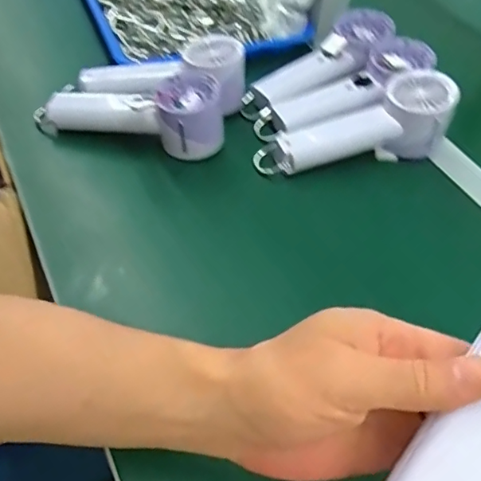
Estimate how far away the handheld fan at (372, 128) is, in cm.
51.4
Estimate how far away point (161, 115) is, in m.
0.484
